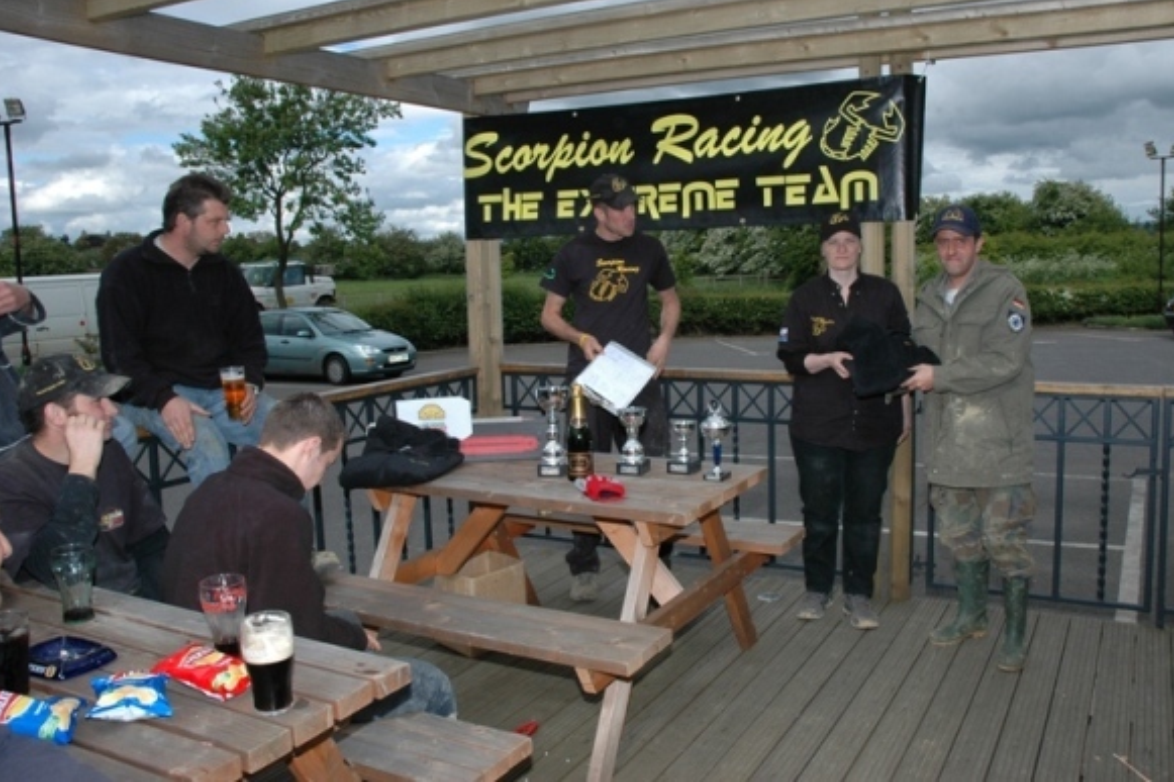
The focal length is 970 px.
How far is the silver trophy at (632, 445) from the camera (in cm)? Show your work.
Edge pixels: (633, 406), (633, 475)
True span ≈ 25.0 cm
Apparent span = 475 - 406 = 69 px
Depth = focal length · true span / apparent span = 970 · 25.0 / 69 = 351.4 cm
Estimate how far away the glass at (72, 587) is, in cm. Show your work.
Edge pixels: (66, 543), (85, 621)
True span ≈ 16.1 cm
Apparent span = √((85 - 66)² + (621 - 543)²) = 80 px
Depth = focal length · true span / apparent span = 970 · 16.1 / 80 = 195.2 cm
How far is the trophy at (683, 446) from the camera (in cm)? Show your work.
Edge pixels: (684, 418), (684, 474)
True span ≈ 20.0 cm
Apparent span = 474 - 418 = 56 px
Depth = focal length · true span / apparent span = 970 · 20.0 / 56 = 346.4 cm
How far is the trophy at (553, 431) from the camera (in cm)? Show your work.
Edge pixels: (552, 384), (552, 477)
True span ≈ 33.0 cm
Apparent span = 477 - 384 = 93 px
Depth = focal length · true span / apparent span = 970 · 33.0 / 93 = 344.2 cm
